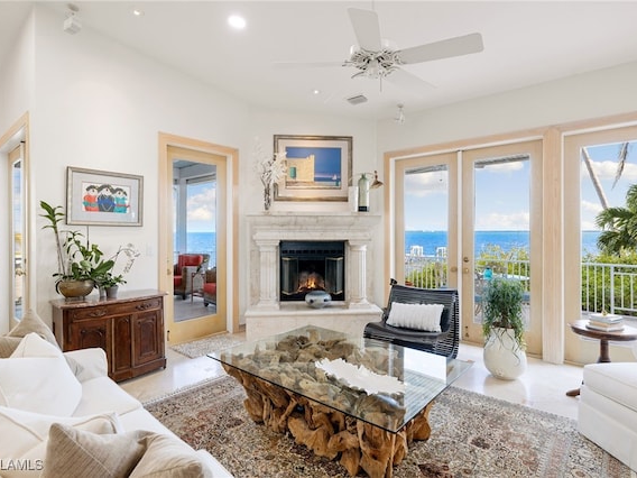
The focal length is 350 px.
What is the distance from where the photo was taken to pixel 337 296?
4.76 m

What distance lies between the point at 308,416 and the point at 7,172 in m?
4.91

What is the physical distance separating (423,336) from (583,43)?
2.87 meters

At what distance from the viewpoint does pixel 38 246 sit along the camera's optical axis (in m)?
2.93

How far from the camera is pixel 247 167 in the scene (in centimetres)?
466

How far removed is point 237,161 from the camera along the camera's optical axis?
15.0 ft

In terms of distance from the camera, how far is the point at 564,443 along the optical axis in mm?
2127

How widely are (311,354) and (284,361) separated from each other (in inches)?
8.4

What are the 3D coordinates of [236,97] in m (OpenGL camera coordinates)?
(-1.04, 1.80, -4.45)

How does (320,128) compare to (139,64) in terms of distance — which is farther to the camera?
(320,128)

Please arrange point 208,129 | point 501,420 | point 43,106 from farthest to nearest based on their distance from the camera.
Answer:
point 208,129 → point 43,106 → point 501,420

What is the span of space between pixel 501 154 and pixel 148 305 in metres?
4.13

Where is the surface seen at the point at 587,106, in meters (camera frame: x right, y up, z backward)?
(2.66, 1.32, -3.41)

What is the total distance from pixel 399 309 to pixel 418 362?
1.16 metres

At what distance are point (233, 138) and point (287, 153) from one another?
728 mm

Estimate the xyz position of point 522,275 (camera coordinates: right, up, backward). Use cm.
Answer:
(233, -42, -396)

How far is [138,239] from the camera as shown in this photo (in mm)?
3570

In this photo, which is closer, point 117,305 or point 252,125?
point 117,305

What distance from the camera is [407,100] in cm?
426

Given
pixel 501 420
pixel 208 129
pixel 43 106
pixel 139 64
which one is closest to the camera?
pixel 501 420

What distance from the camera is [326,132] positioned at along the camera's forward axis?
4.84 m

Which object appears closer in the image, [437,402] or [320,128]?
[437,402]

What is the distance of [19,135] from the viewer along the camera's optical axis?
347cm
